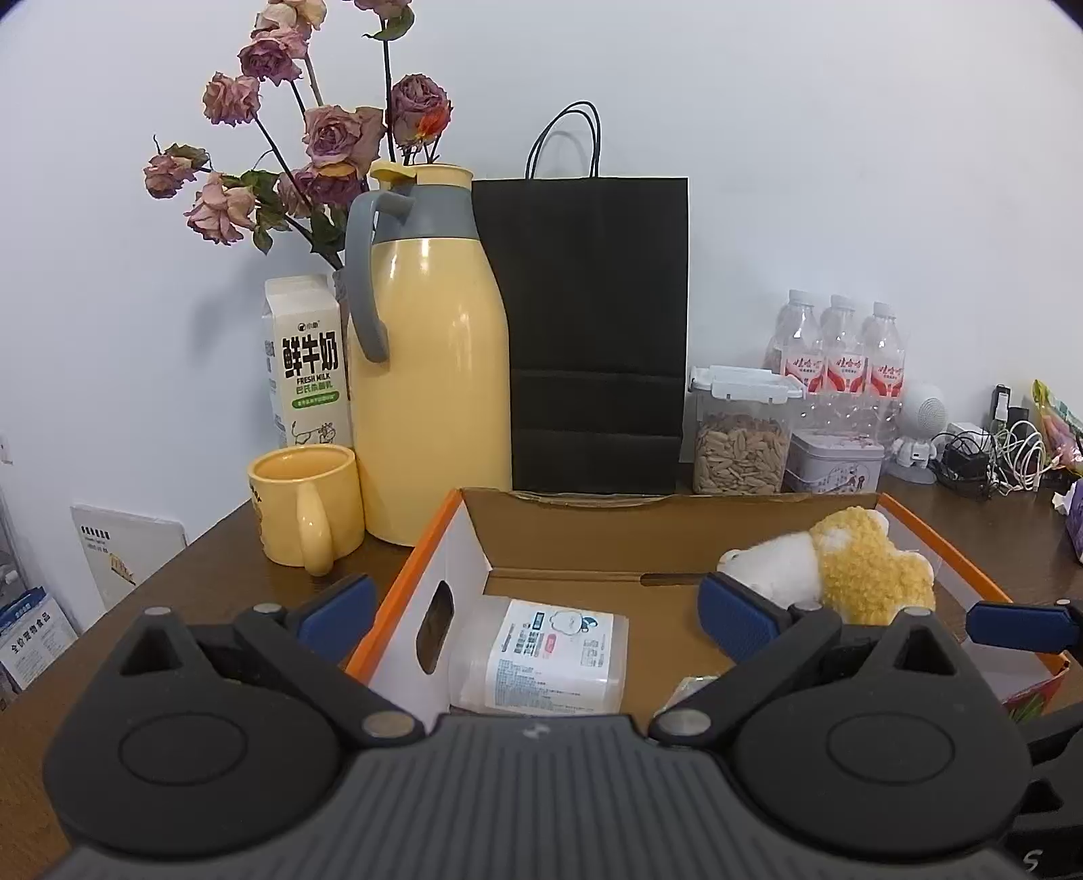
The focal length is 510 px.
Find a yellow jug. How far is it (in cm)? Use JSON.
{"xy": [430, 399], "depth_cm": 37.7}
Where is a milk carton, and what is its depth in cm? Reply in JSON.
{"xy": [302, 328], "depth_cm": 44.8}
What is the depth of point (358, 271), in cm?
31.1
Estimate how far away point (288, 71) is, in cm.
31.4
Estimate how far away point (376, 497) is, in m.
0.404
